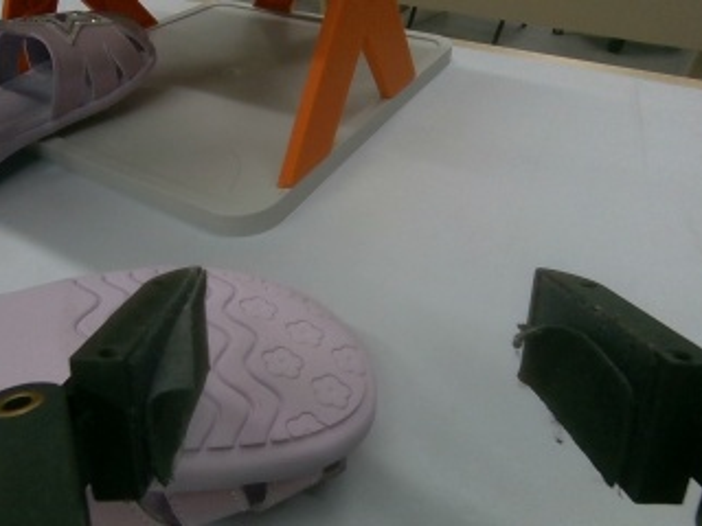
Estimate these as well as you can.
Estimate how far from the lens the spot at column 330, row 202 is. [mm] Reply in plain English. The spot at column 330, row 202 lies at roughly 236 mm from the camera.
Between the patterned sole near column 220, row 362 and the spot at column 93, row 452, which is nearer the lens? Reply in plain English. Out of the spot at column 93, row 452 and the patterned sole near column 220, row 362, closest to the camera is the spot at column 93, row 452.
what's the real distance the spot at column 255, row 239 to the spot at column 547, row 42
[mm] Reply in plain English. Straight-line distance, the spot at column 255, row 239 to the spot at column 547, row 42: 2341 mm.
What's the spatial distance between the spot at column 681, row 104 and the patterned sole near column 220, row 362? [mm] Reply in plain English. The straight-line distance between the spot at column 681, row 104 and the patterned sole near column 220, row 362 is 342 mm.
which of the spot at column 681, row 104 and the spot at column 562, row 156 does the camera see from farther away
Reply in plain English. Comparing how far the spot at column 681, row 104 and the spot at column 562, row 156 are from the camera, the farther is the spot at column 681, row 104.
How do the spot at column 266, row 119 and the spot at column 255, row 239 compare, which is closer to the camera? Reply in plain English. In the comparison between the spot at column 266, row 119 and the spot at column 255, row 239, the closer to the camera is the spot at column 255, row 239.
